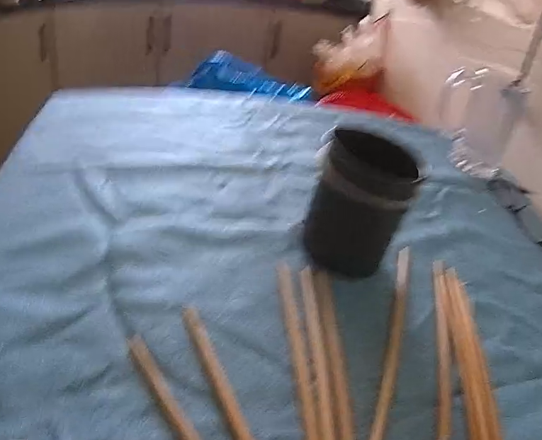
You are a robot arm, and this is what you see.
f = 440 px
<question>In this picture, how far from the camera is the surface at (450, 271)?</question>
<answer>38.8 centimetres.</answer>
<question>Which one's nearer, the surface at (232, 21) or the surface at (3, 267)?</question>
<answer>The surface at (3, 267).</answer>
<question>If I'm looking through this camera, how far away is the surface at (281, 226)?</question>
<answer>39.1 centimetres.</answer>
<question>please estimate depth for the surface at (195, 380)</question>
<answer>24.6 centimetres.</answer>
